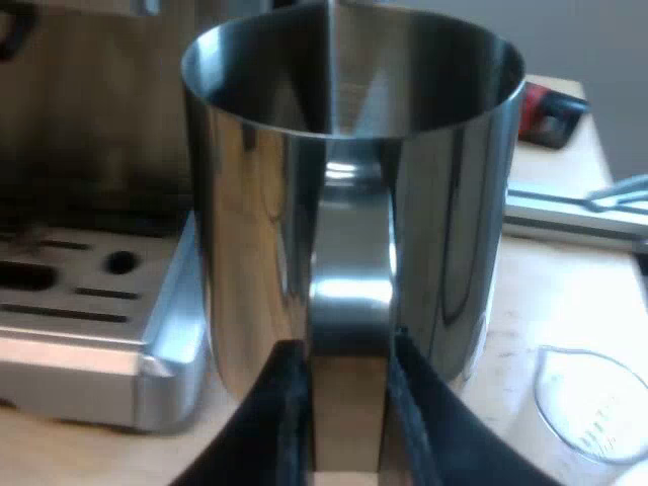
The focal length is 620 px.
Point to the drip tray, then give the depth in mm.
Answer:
[92, 334], 311 mm

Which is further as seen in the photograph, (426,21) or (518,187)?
(518,187)

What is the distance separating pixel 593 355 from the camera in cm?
26.3

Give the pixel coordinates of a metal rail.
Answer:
[577, 213]

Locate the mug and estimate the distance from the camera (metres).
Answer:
(252,233), 0.136 metres

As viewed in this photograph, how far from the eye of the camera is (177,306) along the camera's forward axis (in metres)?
0.334

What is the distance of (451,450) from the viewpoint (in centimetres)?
7.0

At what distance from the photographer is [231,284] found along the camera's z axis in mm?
150

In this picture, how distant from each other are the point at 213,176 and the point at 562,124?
0.498 m

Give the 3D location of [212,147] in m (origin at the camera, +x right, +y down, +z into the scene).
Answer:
(-0.026, -0.023, 0.131)

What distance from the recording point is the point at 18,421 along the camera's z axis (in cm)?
33.6

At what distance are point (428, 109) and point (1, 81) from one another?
0.879 ft

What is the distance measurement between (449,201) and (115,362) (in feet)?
0.748

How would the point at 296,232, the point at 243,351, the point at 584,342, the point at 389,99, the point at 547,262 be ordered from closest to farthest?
1. the point at 296,232
2. the point at 243,351
3. the point at 389,99
4. the point at 584,342
5. the point at 547,262

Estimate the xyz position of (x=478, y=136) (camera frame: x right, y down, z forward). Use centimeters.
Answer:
(2.9, -2.4, 12.6)

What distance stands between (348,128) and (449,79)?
3.4 centimetres

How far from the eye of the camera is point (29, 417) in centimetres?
33.8

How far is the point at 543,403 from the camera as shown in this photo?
0.249 meters

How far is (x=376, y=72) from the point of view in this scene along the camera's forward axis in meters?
0.186

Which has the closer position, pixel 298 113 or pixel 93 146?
pixel 298 113
